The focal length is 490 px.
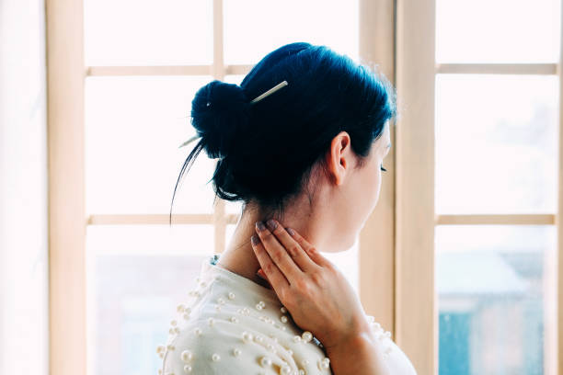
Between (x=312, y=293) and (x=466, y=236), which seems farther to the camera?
(x=466, y=236)

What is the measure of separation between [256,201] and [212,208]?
0.46m

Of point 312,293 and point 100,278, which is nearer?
point 312,293

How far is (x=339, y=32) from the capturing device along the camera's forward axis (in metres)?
1.21

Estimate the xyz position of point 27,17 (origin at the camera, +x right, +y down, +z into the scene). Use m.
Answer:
(-0.58, -0.39, 1.12)

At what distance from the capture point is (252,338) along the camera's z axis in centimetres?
64

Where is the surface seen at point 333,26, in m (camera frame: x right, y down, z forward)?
(0.13, -0.40, 1.21)

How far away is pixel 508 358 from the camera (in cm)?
126

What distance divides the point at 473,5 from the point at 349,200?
0.72 m

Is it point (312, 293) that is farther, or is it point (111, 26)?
point (111, 26)

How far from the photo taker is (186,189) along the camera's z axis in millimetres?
1236

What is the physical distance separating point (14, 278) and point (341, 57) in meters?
0.86

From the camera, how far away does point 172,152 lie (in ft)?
4.08

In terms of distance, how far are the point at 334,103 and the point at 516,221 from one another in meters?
0.71

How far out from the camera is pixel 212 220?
120cm

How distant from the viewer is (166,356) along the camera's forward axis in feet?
2.07

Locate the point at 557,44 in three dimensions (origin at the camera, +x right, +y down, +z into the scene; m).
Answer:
(0.66, -0.34, 1.18)

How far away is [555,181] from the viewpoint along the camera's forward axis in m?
1.21

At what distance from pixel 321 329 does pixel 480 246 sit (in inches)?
27.4

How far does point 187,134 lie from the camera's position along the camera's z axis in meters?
1.24

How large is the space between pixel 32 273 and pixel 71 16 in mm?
621
